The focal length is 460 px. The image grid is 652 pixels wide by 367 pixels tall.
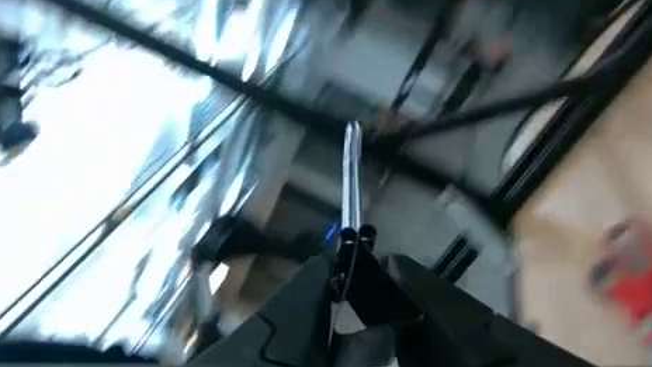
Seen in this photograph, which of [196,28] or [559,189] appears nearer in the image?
[559,189]

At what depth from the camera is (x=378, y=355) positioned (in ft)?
0.298

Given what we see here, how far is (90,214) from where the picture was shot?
3209mm

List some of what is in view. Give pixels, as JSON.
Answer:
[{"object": "thin pen", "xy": [350, 177]}]

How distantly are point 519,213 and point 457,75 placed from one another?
4310 millimetres

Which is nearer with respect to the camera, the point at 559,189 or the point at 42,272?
the point at 559,189

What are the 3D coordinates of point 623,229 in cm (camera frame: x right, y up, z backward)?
(27.3, -4.3, -42.1)

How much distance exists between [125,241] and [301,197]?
2789 mm

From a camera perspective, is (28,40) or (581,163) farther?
(28,40)

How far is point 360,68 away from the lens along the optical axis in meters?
5.005

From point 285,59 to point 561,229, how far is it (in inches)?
194.80

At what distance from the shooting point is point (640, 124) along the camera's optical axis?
1.577 ft

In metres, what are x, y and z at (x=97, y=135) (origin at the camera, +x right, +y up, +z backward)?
(-1.634, 0.340, -3.194)

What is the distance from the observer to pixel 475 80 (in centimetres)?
456.8

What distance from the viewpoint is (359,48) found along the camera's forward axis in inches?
194.49

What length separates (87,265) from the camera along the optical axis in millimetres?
3160

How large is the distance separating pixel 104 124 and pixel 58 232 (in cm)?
82.2

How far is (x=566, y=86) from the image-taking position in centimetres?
56.8
